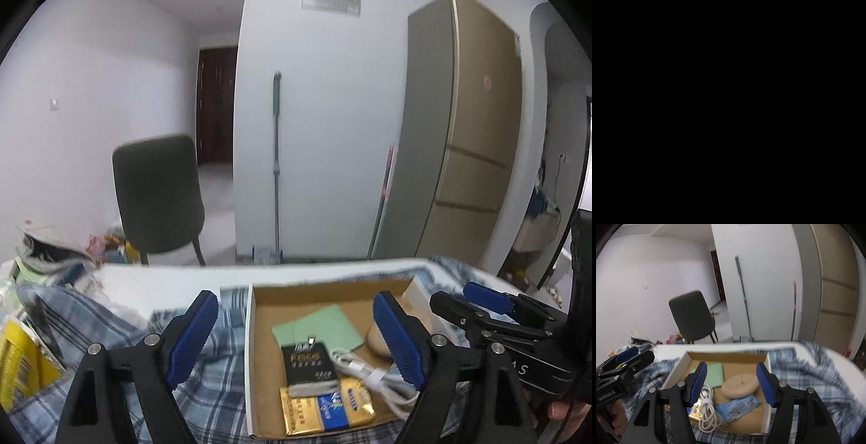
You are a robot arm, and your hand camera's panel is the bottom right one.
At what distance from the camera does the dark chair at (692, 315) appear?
Roughly 95.1 centimeters.

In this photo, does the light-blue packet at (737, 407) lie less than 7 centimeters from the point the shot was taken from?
no

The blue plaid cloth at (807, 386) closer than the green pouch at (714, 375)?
yes

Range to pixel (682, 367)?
About 27.5 centimeters.

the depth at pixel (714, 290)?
Maybe 354.3 centimeters.

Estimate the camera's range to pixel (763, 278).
Close to 98.5 centimeters.

